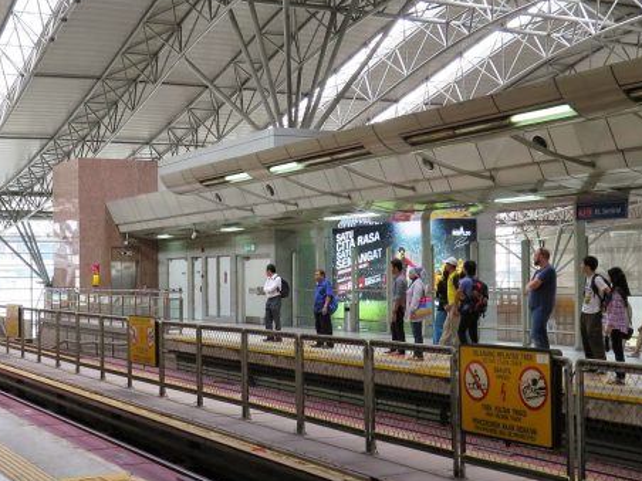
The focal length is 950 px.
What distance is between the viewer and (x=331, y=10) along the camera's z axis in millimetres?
26076

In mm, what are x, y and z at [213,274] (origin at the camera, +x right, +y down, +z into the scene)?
(-2987, 948, 26224)

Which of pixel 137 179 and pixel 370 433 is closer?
pixel 370 433

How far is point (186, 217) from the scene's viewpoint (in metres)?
24.2

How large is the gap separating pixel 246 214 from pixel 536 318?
448 inches

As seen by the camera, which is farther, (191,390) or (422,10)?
(422,10)

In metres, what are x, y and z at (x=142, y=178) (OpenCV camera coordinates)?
(-5.61, -1.97, 29.59)

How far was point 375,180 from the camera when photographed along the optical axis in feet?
55.2

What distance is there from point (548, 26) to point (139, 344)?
25520 millimetres

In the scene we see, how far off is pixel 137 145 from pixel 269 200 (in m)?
22.4

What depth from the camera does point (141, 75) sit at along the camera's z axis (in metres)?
32.5

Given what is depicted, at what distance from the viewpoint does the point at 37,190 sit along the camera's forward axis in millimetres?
49676

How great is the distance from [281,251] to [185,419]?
45.3ft

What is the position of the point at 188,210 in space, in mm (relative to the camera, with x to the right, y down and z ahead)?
(-3367, -754, 23872)

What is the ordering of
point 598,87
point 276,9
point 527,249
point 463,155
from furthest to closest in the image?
point 276,9
point 527,249
point 463,155
point 598,87

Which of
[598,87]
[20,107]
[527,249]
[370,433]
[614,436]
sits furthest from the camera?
[20,107]

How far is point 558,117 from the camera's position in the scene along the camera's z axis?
10.4 m

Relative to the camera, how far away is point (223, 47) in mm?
31596

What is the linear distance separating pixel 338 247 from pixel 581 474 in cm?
1521

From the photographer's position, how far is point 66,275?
95.2 feet

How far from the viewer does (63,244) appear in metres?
29.4

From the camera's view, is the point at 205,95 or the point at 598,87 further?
the point at 205,95

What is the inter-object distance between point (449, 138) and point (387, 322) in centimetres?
834
